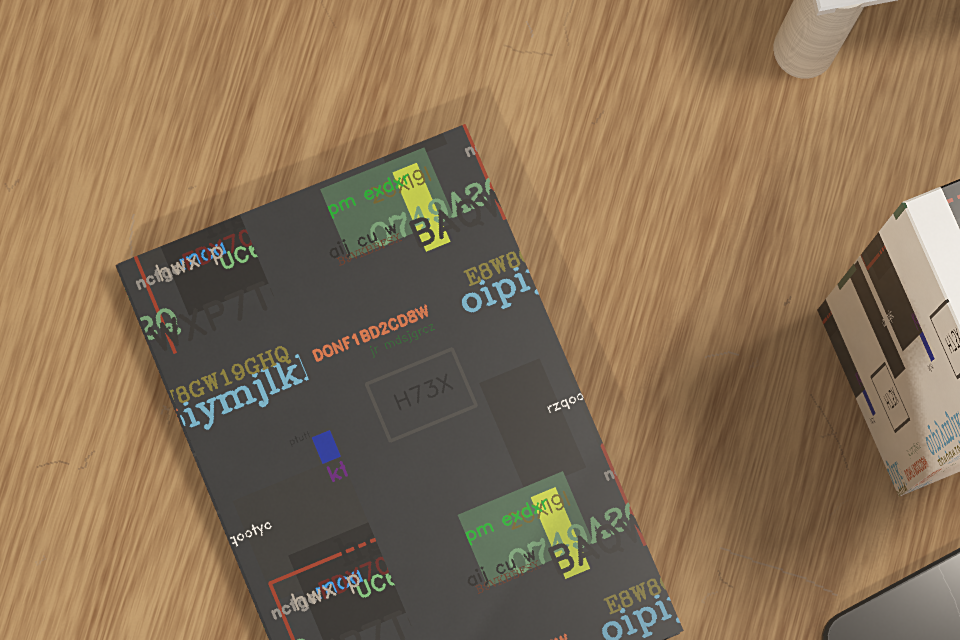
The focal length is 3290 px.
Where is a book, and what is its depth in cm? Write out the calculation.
Location: (394, 415)
Endpoints: (221, 521), (573, 377)
Span in the image = √((573 − 221)² + (521 − 377)²) = 380 px
Real span ≈ 14.5 cm
Distance = focal length × real span / span in the image = 3290 × 14.5 / 380 = 125.5 cm
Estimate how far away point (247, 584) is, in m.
1.237
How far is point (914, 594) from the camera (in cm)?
125.1
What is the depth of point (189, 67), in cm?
128.4
